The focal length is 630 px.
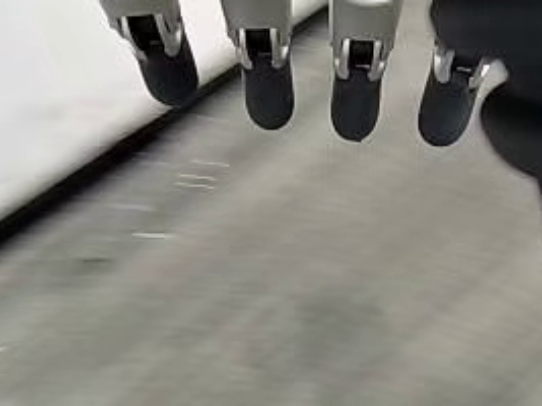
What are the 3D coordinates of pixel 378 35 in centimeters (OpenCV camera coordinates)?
(2.6, -4.0, 15.9)

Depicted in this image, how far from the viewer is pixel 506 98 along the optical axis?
6.3 cm

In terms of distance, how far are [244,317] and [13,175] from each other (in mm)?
224

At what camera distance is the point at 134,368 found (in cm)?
57.1

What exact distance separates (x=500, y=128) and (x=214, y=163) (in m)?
0.584

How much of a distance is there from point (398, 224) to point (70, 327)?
1.053 ft

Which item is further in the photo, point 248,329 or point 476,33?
point 248,329

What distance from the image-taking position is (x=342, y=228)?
602 mm

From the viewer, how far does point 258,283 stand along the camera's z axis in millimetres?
590

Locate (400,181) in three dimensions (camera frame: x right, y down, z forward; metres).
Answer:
(0.126, -0.020, 0.614)

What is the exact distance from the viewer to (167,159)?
63.6 cm

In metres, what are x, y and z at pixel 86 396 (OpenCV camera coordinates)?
(-0.166, 0.175, 0.566)

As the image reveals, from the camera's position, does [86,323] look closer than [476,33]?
No

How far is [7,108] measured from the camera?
45.7 cm

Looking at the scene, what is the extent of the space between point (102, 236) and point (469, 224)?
34.7 cm

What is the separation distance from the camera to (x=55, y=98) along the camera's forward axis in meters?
0.477

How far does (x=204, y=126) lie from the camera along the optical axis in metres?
0.646

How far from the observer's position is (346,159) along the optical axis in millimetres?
630

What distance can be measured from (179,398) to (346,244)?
8.19 inches

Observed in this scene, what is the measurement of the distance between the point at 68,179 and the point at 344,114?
396 millimetres
